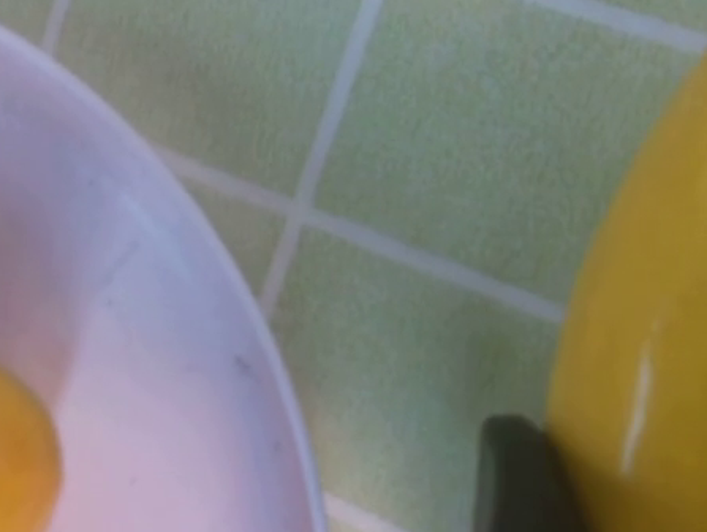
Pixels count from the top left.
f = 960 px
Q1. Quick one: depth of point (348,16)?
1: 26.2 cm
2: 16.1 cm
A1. 2

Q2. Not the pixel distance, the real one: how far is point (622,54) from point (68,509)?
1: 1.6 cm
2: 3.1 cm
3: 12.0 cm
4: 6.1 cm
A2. 3

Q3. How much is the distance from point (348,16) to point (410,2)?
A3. 1.0 cm.

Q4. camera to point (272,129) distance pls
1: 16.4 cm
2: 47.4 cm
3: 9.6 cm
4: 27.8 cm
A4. 1

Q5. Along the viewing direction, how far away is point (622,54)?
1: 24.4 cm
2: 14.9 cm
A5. 2

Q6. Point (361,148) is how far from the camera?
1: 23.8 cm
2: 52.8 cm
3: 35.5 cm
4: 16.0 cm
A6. 4

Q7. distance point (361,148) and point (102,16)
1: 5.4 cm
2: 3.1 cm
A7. 1

